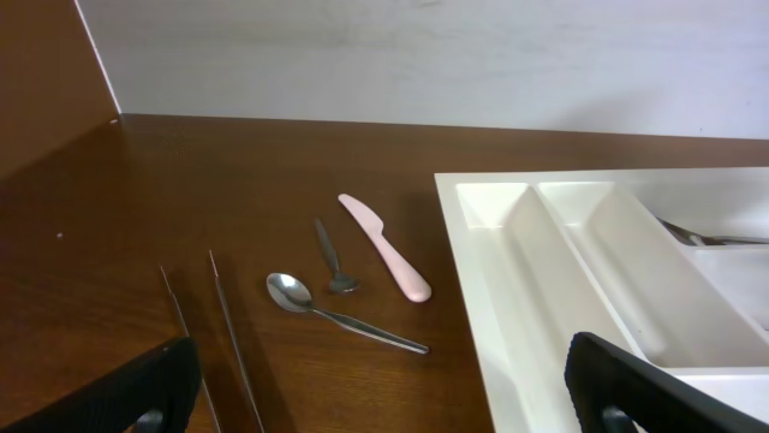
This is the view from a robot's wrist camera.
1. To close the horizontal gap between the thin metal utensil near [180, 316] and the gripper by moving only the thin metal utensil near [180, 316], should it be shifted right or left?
Right.
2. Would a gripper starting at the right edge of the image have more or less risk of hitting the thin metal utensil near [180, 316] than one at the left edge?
Less.
